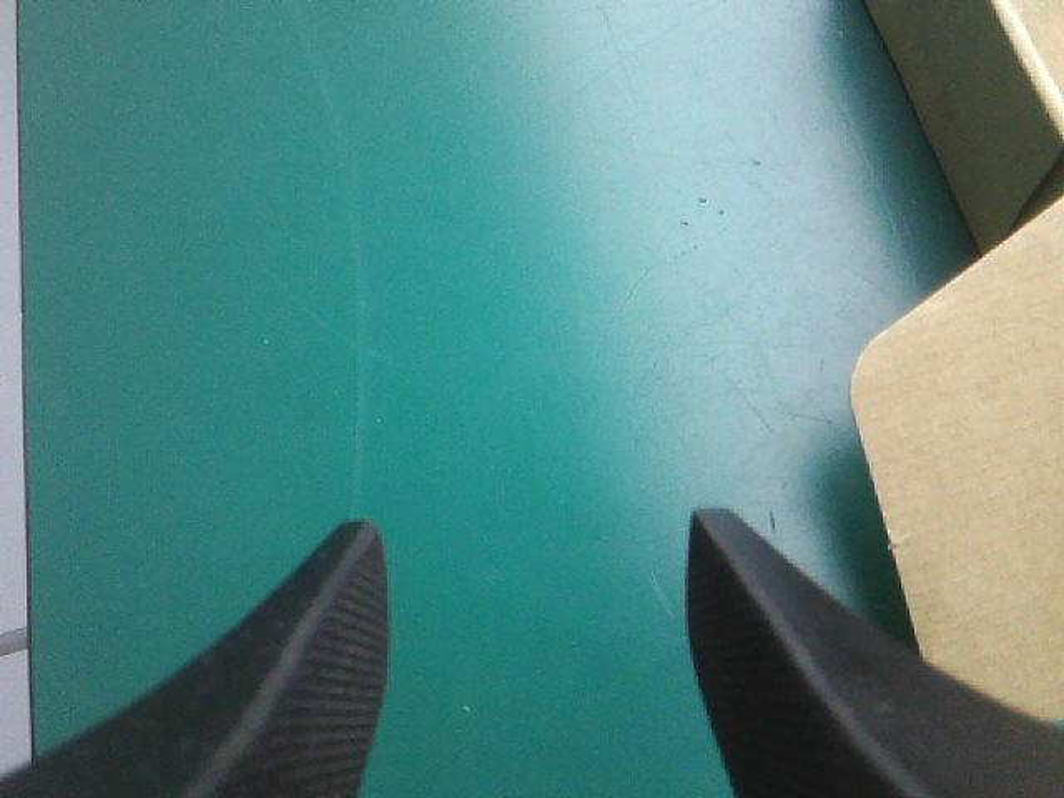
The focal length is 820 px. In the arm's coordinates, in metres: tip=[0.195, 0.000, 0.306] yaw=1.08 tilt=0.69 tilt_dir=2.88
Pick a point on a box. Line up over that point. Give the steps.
Box: at (981, 481)
Spot straight below the gripper: (637, 600)
Error right in the picture: about 0.107 m
Error up in the picture: about 0.029 m
Picture right, in the arm's axes = (cos(yaw), sin(yaw)) = (cos(1.08), sin(1.08)) = (0.471, 0.882)
Picture up, in the arm's axes = (-sin(yaw), cos(yaw)) = (-0.882, 0.471)
Move = error right * picture right + error up * picture up = 0.107 * (0.471, 0.882) + 0.029 * (-0.882, 0.471) = (0.025, 0.108) m
Target = tip + move = (0.195, 0.000) + (0.025, 0.108) = (0.220, 0.108) m
Distance to move = sqrt(0.025^2 + 0.108^2) = 0.111 m
Lined up already (within 0.02 m)? 0.111 >= 0.02, so no
